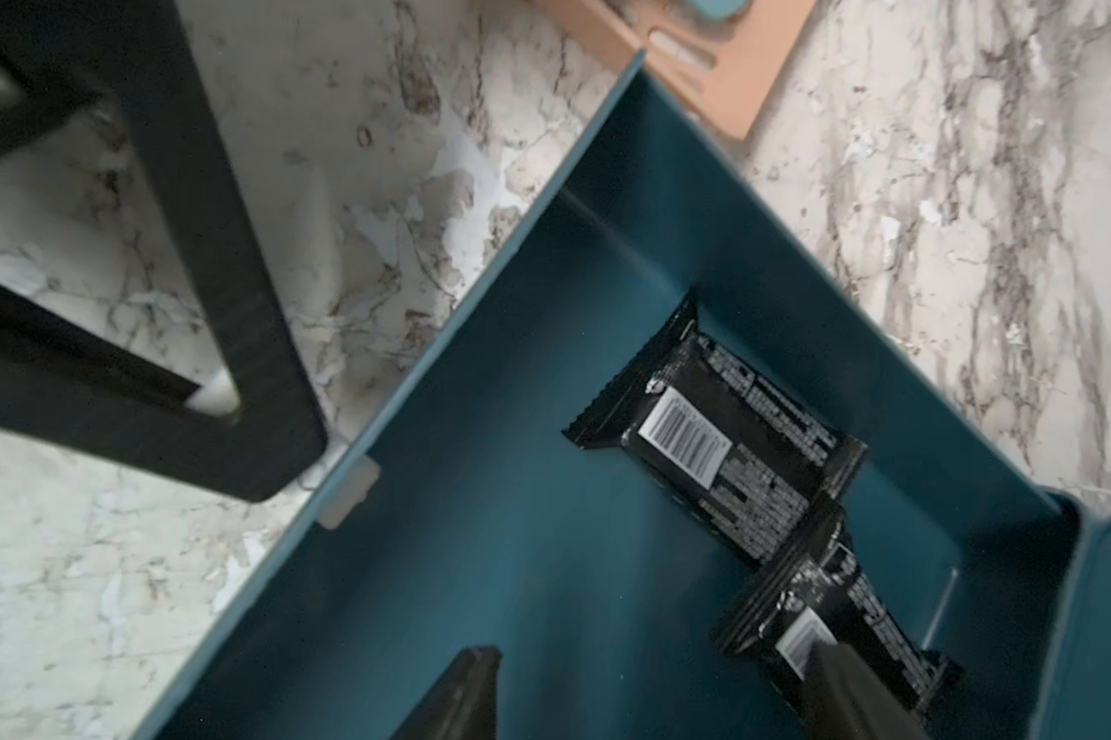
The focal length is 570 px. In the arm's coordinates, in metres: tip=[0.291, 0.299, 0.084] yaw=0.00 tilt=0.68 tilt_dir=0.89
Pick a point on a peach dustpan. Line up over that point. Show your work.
Peach dustpan: at (592, 5)
Going straight down, the gripper lands at: (528, 572)
Error right in the picture ≈ 0.009 m
Error up in the picture ≈ 0.140 m
Picture right, in the arm's axes = (cos(yaw), sin(yaw)) = (cos(0.00), sin(0.00)) = (1.000, 0.000)
Picture up, in the arm's axes = (-sin(yaw), cos(yaw)) = (0.000, 1.000)
Move = error right × picture right + error up × picture up = 0.009 × (1.000, 0.000) + 0.140 × (0.000, 1.000) = (0.009, 0.140) m
Goal = tip + move = (0.291, 0.299) + (0.009, 0.140) = (0.300, 0.439) m
Length of the move = √(0.009² + 0.140²) = 0.140 m
Lined up already (within 0.02 m)? 0.140 ≥ 0.02, so no
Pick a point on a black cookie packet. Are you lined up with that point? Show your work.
Black cookie packet: at (733, 444)
Going straight down, the gripper lands at: (528, 572)
Error right in the picture ≈ 0.056 m
Error up in the picture ≈ 0.032 m
Picture right, in the arm's axes = (cos(yaw), sin(yaw)) = (cos(0.00), sin(0.00)) = (1.000, 0.000)
Picture up, in the arm's axes = (-sin(yaw), cos(yaw)) = (0.000, 1.000)
Move = error right × picture right + error up × picture up = 0.056 × (1.000, 0.000) + 0.032 × (0.000, 1.000) = (0.056, 0.032) m
Goal = tip + move = (0.291, 0.299) + (0.056, 0.032) = (0.347, 0.331) m
Length of the move = √(0.056² + 0.032²) = 0.064 m
Lined up (within 0.02 m)? 0.064 ≥ 0.02, so no
